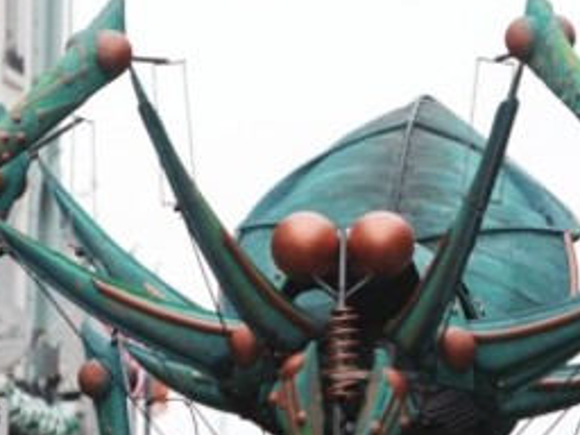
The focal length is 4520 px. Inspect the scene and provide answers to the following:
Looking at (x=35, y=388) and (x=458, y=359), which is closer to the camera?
(x=458, y=359)

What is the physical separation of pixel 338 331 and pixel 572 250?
497cm

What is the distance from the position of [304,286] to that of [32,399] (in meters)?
32.3

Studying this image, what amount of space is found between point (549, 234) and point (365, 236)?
4.80 m

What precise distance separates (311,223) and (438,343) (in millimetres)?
1088

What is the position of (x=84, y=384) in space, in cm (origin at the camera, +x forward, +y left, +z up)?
(2938, 133, -108)

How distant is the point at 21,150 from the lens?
2465cm

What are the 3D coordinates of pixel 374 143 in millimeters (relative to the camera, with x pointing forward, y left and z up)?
(29647, -557, 483)

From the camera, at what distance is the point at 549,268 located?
96.2 feet

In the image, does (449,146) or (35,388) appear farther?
(35,388)

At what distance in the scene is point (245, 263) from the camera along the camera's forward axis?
2505 cm

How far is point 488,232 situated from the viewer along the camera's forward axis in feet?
95.7

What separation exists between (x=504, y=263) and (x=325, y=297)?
2295 mm

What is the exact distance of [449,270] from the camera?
24.8 metres

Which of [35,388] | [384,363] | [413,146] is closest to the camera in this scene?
[384,363]

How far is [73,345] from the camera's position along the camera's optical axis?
211 ft

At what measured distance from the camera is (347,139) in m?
30.2

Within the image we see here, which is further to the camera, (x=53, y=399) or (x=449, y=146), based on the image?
(x=53, y=399)

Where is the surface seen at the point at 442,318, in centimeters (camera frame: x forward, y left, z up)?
(2543, -86, -57)

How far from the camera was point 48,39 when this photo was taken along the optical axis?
2610 inches

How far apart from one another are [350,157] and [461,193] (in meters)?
1.03

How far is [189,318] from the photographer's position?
26.4 m

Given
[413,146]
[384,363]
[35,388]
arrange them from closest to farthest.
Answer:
[384,363] < [413,146] < [35,388]
